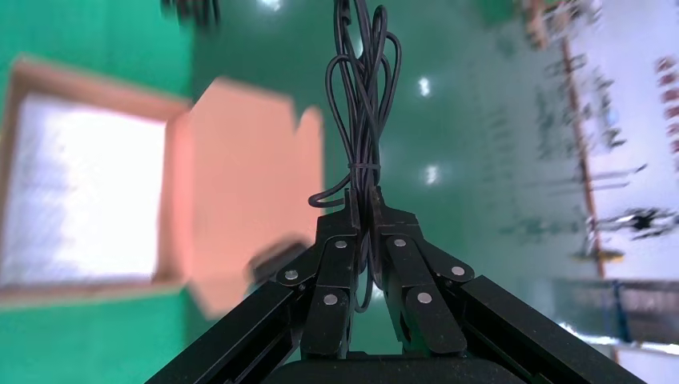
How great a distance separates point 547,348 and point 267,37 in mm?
637

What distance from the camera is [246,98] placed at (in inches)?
21.72

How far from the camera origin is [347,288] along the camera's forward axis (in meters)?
0.093

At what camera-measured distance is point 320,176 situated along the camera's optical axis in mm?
611

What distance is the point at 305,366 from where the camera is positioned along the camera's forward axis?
6.6 cm

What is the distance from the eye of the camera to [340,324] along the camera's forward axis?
0.080m

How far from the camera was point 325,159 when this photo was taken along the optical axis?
2.068ft

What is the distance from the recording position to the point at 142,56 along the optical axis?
0.455m

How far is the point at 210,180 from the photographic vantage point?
0.491 metres

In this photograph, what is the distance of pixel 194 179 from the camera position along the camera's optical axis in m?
0.481

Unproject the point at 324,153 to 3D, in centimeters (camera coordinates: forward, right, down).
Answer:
(63.4, -3.1, -7.8)

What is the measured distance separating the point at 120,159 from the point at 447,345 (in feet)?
1.516

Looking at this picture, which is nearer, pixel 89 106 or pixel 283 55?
pixel 89 106

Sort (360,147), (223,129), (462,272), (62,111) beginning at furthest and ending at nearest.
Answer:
(223,129)
(62,111)
(360,147)
(462,272)

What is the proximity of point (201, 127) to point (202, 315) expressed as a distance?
0.259 m

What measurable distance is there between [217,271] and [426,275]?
43.6 centimetres

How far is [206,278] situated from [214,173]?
0.147 metres

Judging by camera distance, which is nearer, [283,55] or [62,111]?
[62,111]

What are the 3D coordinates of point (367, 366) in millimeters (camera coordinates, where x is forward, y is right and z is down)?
(66, 5, 32)

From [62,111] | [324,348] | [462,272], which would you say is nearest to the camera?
[324,348]

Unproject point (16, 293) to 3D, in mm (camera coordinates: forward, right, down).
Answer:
(343, -322, 96)

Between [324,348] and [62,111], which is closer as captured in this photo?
[324,348]

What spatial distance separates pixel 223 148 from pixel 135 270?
19.9 cm
